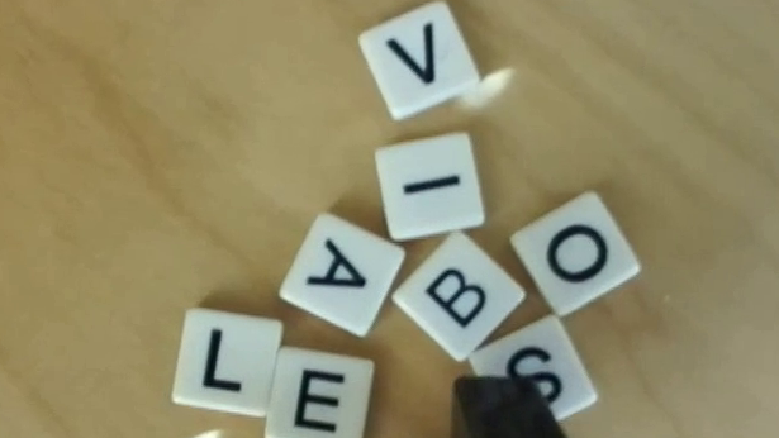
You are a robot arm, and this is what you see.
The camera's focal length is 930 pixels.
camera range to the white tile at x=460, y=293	18 centimeters
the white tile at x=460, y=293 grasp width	2 centimeters
